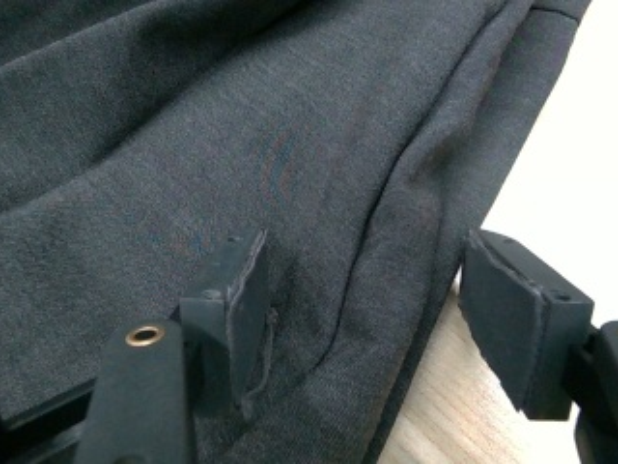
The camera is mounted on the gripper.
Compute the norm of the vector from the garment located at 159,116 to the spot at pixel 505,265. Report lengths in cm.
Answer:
13.2 cm
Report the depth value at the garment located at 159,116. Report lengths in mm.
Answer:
158 mm
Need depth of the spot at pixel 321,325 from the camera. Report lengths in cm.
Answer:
11.5 cm
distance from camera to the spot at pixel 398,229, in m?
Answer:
0.119 m
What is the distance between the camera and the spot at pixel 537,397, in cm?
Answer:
7.1 cm
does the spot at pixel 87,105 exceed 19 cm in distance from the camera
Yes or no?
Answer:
No
